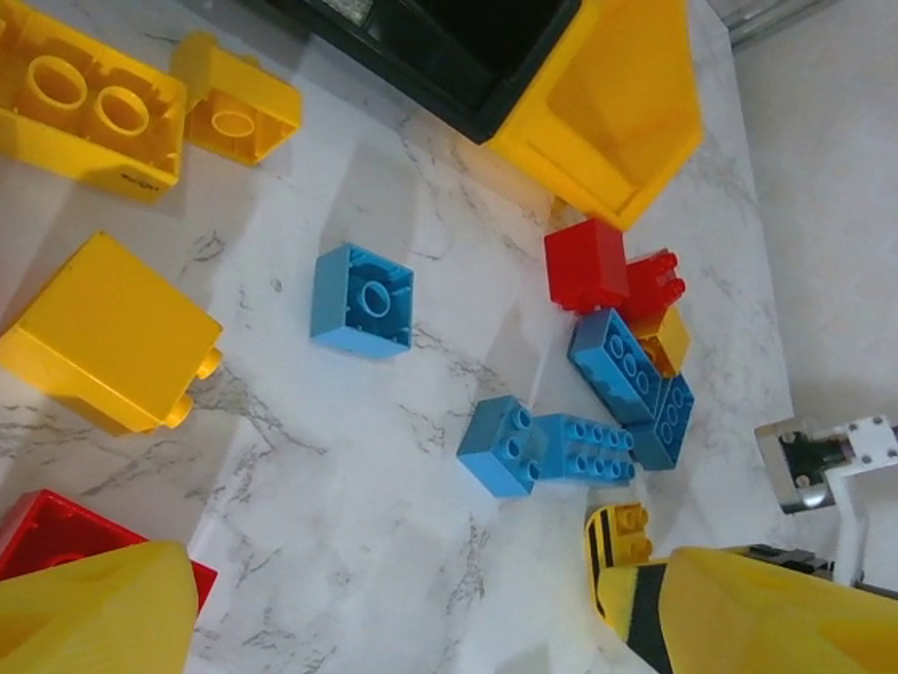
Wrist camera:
Between the small blue brick seen at (500,449) and the small yellow lego seen at (109,340), the one that lies farther from the camera is the small blue brick.
The small yellow lego seen at (109,340) is approximately 4.3 centimetres in width.
The width across the small blue brick seen at (500,449) works out to 3.9 centimetres.
